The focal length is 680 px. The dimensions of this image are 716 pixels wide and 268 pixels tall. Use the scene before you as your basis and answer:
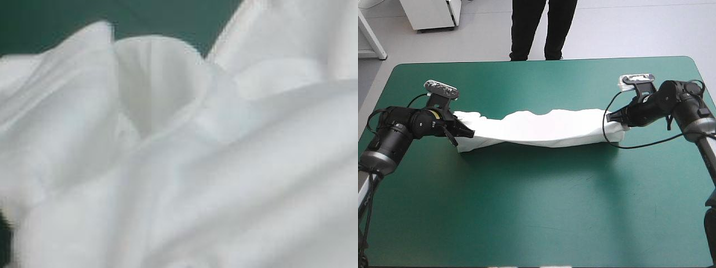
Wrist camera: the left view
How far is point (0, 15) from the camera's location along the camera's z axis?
1.007 ft

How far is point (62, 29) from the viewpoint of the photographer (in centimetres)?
30.3

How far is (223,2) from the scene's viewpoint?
12.08 inches

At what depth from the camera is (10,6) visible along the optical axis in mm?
308

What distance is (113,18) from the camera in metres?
0.305

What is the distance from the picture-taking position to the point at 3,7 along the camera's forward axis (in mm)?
308

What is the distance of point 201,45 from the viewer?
0.985ft
